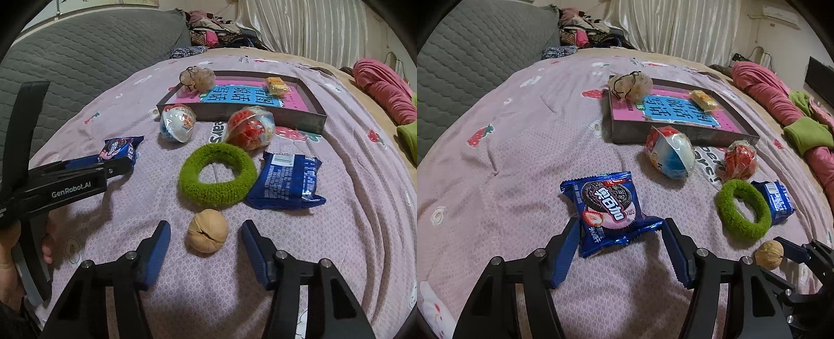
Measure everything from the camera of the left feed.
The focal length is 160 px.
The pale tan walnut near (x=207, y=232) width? 2.8 cm.
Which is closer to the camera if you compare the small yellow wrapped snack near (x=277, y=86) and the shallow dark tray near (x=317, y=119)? The shallow dark tray.
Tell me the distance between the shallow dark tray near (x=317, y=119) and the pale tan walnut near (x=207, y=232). 24.4 cm.
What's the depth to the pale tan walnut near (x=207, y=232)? 10.3 cm.
